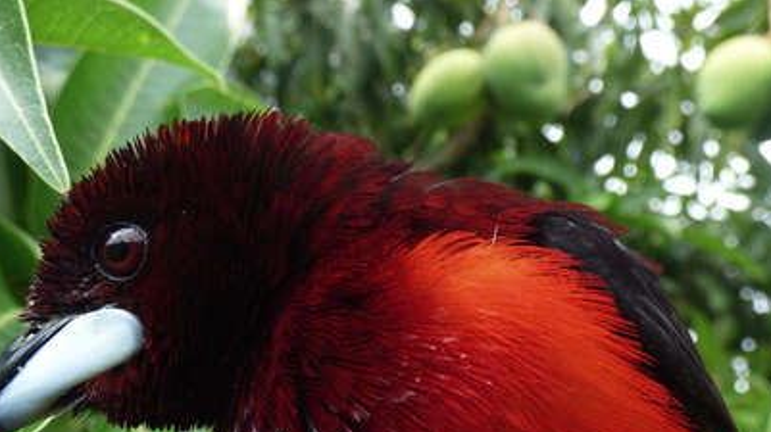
### does the camera sit more than 48 cm from the green mango fruit at (527,72)
Options: Yes | No
Yes

### What's the camera's distance to the surface at (398,408)?
Options: 30.8 cm | 16.9 cm | 56.2 cm | 102.7 cm
56.2 cm

### Depth estimate for the surface at (502,277), please.
Options: 28.9 cm | 58.5 cm
58.5 cm

### Please tell me the depth of the surface at (93,116) as seen from the camera.
Options: 24.9 cm | 35.4 cm | 71.5 cm | 50.3 cm
71.5 cm

### Quick one: depth of the surface at (62,304)?
Options: 28.4 cm | 58.2 cm | 119.4 cm
58.2 cm

